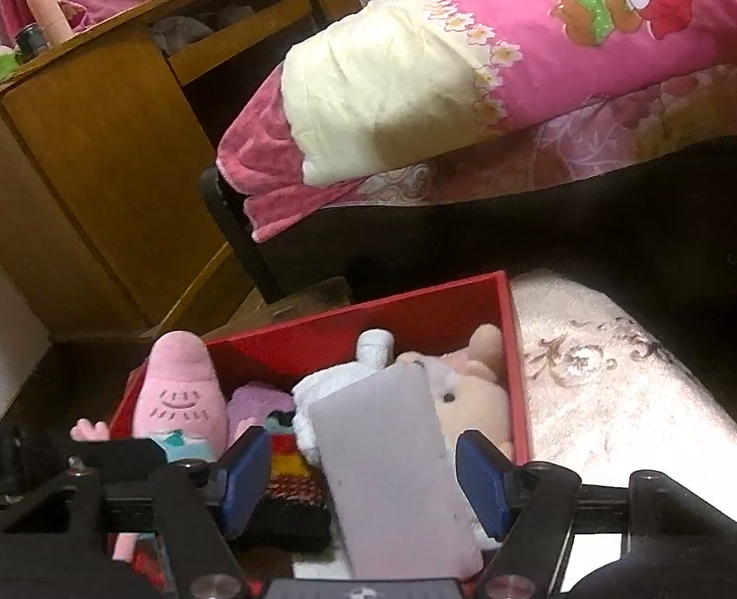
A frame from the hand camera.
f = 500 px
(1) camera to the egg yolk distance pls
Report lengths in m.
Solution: I don't see an egg yolk.
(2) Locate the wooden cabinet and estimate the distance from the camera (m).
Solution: (89, 159), 0.712 metres
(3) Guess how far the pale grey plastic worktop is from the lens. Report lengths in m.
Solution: I can't tell, because I don't see any pale grey plastic worktop.
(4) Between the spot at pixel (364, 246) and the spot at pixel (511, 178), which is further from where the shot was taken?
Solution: the spot at pixel (364, 246)
